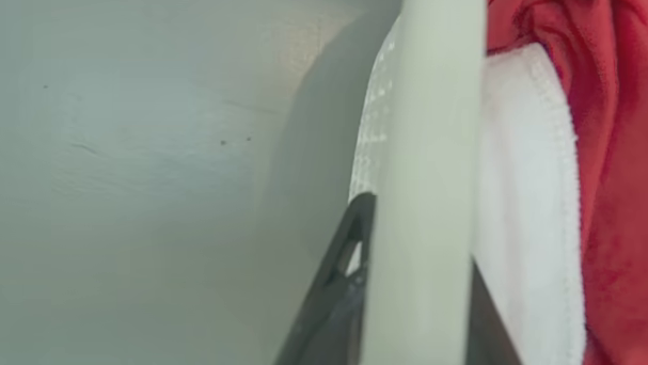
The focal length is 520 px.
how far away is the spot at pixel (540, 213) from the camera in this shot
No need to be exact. 11 cm.
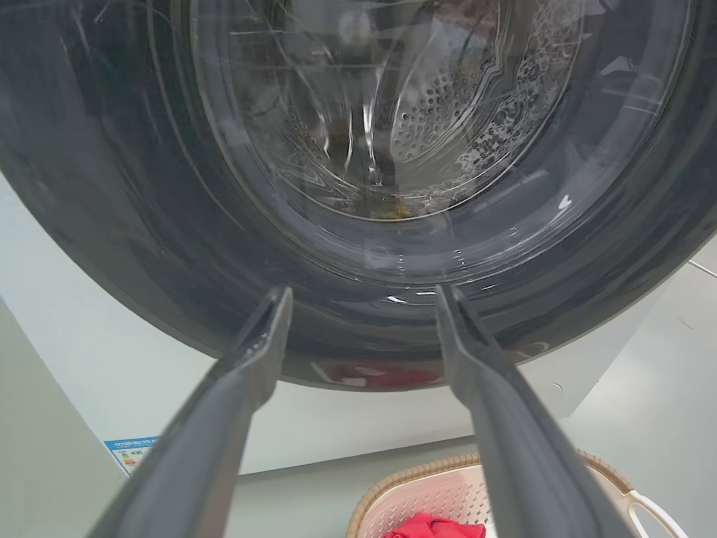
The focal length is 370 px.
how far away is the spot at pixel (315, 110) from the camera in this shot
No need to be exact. 26 cm.
